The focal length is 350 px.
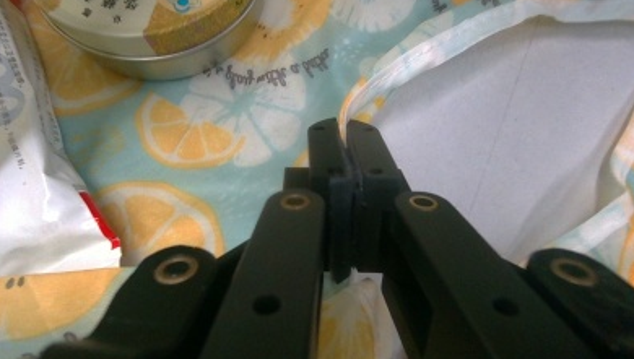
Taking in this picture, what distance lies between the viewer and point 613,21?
5.20 inches

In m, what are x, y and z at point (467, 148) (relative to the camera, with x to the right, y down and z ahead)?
(0.049, -0.010, 0.116)

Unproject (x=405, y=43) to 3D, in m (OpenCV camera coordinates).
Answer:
(0.030, -0.046, 0.119)

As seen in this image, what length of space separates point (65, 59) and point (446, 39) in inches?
4.75

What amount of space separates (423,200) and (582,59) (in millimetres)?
107

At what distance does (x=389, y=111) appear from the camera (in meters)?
0.109

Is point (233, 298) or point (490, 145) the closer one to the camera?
point (233, 298)

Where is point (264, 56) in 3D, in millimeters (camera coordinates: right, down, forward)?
(-18, -41, 118)

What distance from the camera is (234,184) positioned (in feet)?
0.348

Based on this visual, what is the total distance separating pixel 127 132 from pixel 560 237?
13.4cm

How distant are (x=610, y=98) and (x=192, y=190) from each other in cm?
14.5

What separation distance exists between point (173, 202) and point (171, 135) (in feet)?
0.070

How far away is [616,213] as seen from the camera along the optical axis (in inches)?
4.16

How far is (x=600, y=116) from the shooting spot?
12.3cm

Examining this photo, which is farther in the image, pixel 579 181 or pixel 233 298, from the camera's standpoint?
pixel 579 181

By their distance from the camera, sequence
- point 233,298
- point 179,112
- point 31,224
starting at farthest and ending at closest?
1. point 179,112
2. point 31,224
3. point 233,298

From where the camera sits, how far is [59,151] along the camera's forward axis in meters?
0.099

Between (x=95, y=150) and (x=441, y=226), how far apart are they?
100 mm

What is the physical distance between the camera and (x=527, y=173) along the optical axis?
0.115m

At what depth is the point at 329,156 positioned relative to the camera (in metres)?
0.081

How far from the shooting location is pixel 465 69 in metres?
0.123

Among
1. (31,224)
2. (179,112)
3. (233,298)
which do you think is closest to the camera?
(233,298)

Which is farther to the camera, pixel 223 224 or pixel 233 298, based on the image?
pixel 223 224
